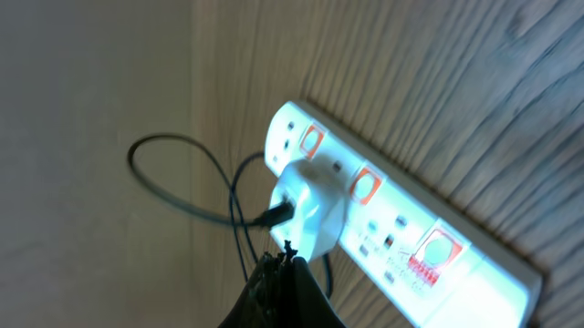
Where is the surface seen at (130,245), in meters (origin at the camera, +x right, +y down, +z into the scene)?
(-0.333, 0.173, 0.614)

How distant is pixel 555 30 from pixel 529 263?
0.105m

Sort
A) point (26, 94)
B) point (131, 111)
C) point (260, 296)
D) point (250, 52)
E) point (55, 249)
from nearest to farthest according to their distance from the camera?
point (260, 296) < point (250, 52) < point (26, 94) < point (131, 111) < point (55, 249)

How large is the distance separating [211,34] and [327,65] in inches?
8.33

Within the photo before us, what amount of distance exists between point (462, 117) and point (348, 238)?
0.343 feet

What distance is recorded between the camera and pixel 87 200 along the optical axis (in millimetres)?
495

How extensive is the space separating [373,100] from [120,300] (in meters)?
0.787

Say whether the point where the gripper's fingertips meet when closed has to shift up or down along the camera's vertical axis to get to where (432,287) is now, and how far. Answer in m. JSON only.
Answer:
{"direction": "down", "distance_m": 0.033}

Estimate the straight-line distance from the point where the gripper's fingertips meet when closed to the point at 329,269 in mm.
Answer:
194

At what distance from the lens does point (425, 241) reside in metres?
0.158

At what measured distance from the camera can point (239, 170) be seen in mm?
383

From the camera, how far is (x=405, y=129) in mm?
181

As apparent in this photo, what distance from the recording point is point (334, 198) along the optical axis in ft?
0.607

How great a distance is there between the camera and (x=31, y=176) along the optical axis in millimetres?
420

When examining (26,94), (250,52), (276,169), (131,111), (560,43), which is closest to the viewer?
(560,43)

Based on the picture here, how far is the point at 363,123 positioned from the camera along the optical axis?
0.675ft

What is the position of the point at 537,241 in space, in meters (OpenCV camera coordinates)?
(0.116, 0.037, 0.138)

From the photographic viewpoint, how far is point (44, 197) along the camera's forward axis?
1.476 ft

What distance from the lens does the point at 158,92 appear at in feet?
1.471

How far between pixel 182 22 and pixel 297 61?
248 mm

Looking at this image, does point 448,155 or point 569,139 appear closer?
point 569,139

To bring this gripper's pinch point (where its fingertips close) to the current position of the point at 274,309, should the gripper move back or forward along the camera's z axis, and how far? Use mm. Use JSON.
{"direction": "back", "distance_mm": 33}

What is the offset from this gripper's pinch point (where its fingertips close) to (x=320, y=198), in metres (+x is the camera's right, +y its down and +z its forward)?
(0.019, -0.013, 0.085)

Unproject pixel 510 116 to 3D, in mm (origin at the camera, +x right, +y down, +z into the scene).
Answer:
(103, -22, 136)

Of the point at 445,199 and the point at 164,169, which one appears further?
the point at 164,169

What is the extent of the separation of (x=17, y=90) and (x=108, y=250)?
0.355m

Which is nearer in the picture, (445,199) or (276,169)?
(445,199)
